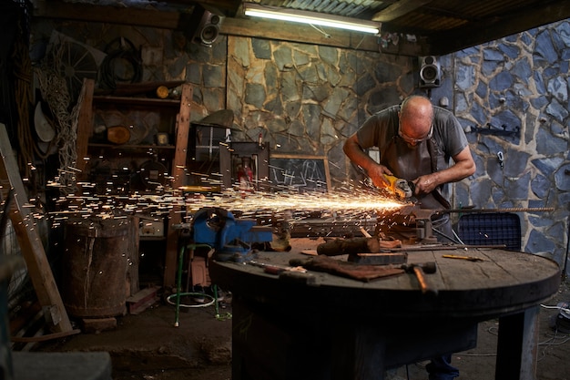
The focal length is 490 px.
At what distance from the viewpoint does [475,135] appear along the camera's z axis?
24.2 ft

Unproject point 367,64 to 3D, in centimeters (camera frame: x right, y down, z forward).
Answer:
(120, -183, 707)

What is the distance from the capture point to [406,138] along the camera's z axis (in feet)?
11.5

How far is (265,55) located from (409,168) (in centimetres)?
359

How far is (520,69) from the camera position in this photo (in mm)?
7539

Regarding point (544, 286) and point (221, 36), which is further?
point (221, 36)

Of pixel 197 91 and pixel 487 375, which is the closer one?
pixel 487 375

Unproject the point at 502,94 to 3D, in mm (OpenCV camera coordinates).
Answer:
(3346, -1473, 7484)

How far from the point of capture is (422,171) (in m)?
3.66

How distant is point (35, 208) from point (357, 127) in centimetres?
426

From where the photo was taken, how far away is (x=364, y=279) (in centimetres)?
174

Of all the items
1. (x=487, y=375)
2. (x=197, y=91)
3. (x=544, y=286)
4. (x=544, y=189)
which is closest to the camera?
(x=544, y=286)

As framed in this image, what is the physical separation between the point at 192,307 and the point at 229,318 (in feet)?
2.07

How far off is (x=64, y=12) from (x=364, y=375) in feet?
19.0

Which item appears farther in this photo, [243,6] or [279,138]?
[279,138]

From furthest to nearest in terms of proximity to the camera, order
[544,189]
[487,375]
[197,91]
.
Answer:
[544,189]
[197,91]
[487,375]

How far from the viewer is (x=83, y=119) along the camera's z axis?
5.54 m

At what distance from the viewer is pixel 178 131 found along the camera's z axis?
230 inches

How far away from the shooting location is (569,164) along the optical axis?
25.2 ft

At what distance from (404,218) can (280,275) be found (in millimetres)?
1681

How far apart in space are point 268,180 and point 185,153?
1094mm

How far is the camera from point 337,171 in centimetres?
688

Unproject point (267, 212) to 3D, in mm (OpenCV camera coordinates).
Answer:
(-206, 264, 5629)
